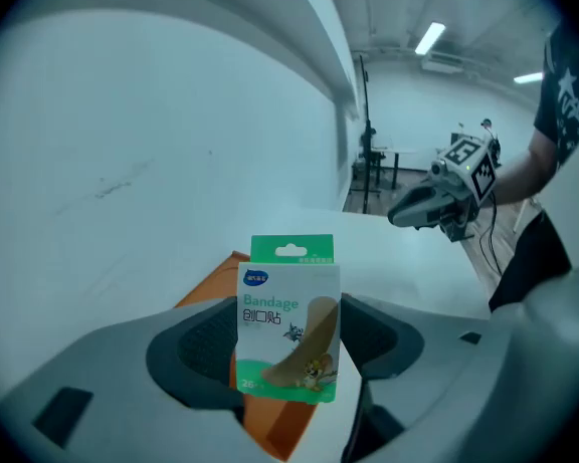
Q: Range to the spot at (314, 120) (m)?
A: 0.820 m
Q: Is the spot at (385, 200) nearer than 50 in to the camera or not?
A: No
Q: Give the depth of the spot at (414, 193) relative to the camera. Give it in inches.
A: 8.5 in
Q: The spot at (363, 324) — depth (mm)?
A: 64 mm
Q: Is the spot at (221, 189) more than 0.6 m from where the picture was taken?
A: No
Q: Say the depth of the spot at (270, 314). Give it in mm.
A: 87 mm
